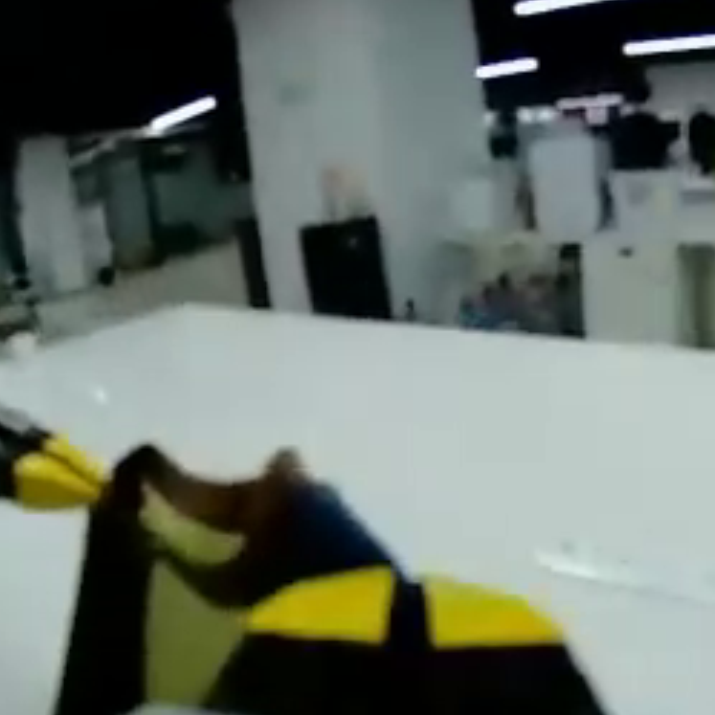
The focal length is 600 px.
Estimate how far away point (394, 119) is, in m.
2.910
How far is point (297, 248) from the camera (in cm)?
323.1
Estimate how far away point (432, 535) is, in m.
0.588
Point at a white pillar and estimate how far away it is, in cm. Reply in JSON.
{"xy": [351, 21], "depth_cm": 275.0}
